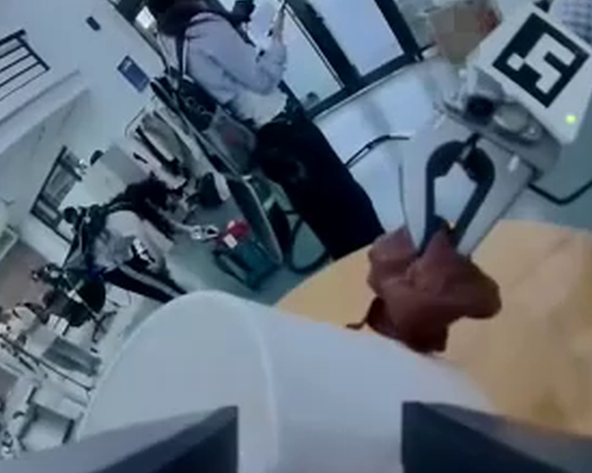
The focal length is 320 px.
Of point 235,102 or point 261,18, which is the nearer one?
point 235,102

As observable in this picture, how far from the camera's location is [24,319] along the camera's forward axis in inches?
114.85

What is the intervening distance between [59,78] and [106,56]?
651mm

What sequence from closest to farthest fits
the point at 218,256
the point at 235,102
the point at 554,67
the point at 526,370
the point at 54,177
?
1. the point at 554,67
2. the point at 526,370
3. the point at 235,102
4. the point at 218,256
5. the point at 54,177

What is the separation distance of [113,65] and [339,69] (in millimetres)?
2633

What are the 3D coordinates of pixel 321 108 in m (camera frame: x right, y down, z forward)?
(0.294, -1.497, 3.641)

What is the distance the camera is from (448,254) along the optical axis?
0.746ft

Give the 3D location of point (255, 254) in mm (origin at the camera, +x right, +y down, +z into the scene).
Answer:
(-260, 116, 2044)

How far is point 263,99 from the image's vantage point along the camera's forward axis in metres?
1.101

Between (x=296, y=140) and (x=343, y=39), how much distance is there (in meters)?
2.588

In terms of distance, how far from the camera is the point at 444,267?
0.744ft

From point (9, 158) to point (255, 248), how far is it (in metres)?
3.280

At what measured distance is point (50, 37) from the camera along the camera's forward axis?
3.123 metres

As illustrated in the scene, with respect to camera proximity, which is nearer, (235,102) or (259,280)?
(235,102)

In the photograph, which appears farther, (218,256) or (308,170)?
(218,256)

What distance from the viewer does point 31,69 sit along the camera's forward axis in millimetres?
3169

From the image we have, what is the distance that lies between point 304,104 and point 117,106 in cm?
237.8

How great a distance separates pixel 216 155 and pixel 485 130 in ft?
3.256

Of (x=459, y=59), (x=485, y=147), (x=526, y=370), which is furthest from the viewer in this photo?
(x=459, y=59)

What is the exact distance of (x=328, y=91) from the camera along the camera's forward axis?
3516 millimetres

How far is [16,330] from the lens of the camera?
2846 mm

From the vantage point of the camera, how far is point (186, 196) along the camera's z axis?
161.30 inches

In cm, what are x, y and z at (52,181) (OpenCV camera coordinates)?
(-414.9, -96.7, 480.7)
